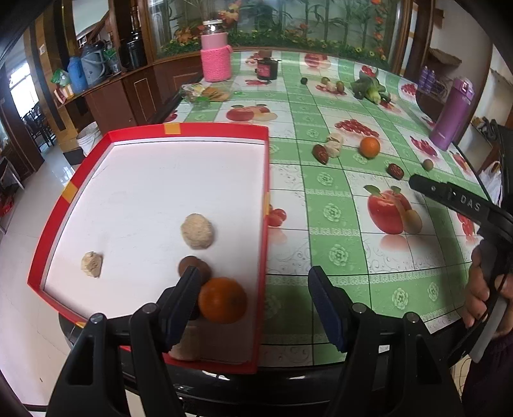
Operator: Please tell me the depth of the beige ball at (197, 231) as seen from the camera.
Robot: The depth is 15.6 cm.
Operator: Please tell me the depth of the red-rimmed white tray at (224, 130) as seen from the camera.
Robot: The depth is 24.5 cm.
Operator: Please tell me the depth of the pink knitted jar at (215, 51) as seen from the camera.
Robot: The depth is 35.9 cm.
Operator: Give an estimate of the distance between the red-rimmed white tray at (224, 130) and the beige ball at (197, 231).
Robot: Best guess: 15.6 cm.
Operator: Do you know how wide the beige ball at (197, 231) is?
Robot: Best guess: 3.1 cm.
